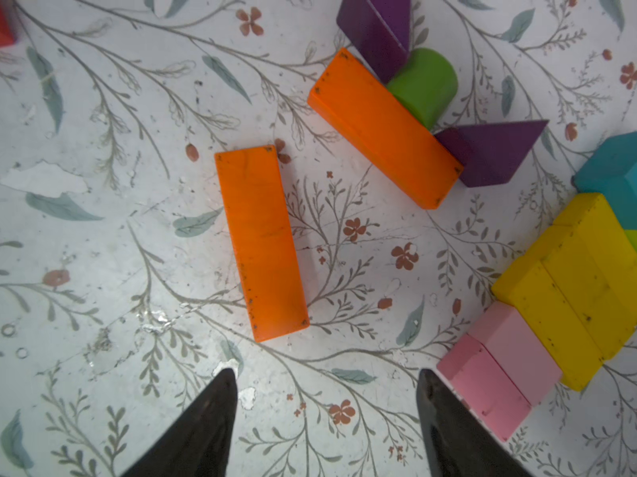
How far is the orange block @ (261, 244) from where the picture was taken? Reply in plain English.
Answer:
In camera coordinates, the orange block @ (261, 244) has a depth of 133 mm.
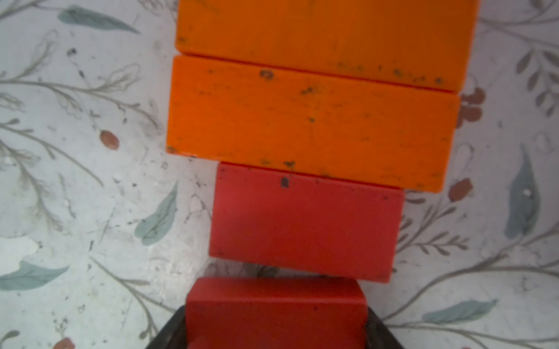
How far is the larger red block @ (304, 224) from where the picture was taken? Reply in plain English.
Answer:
In camera coordinates, the larger red block @ (304, 224) has a depth of 80 mm.
